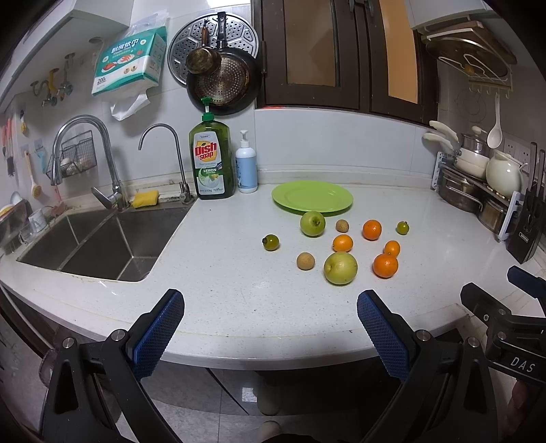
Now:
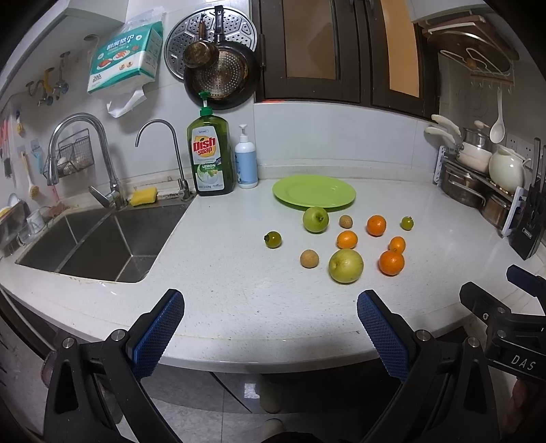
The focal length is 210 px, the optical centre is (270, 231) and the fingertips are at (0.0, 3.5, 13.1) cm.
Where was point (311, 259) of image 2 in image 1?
[307, 261]
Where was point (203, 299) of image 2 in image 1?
[203, 298]
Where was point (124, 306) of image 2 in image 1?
[125, 305]
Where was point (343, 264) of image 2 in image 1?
[337, 266]
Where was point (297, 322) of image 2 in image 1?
[292, 321]
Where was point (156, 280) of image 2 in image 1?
[157, 280]
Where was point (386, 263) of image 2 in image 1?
[379, 266]
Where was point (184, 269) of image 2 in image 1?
[185, 269]
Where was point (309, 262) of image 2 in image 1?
[305, 264]
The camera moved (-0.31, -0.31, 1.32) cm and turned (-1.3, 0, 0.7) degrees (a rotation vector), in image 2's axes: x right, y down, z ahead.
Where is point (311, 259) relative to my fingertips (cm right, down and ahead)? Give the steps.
Same point in image 1: (307, 261)
Lens distortion: small
Without the rotation = (307, 261) rotated by (1.3, 0, -0.7) degrees = (307, 256)
Disparity in x = 307 - 311 = -4 px, too small to triangulate
Depth by eye ≈ 31.2 cm
Right of the camera = (x - centre x) * depth / focal length = (311 - 270) * 31.2 / 210 = 6.1 cm
Down from the camera = (y - centre y) * depth / focal length = (259 - 231) * 31.2 / 210 = 4.2 cm
Offset = (right, down, depth) - fingertips = (6.1, 4.2, 31.2) - (0.0, 3.5, 13.1) = (6.1, 0.7, 18.1) cm
Would the fingertips close on that exact spot? no
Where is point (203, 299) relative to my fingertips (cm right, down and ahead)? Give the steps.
Same point in image 1: (203, 298)
Lens distortion: small
Without the rotation = (203, 298) rotated by (1.3, 0, -0.7) degrees = (204, 294)
Disparity in y = 294 - 299 = -5 px, too small to triangulate
Depth by eye ≈ 27.4 cm
Right of the camera ≈ -9.4 cm
Down from the camera ≈ 9.6 cm
Offset = (right, down, depth) - fingertips = (-9.4, 9.6, 27.4) - (0.0, 3.5, 13.1) = (-9.4, 6.1, 14.3) cm
Would the fingertips close on that exact spot? no
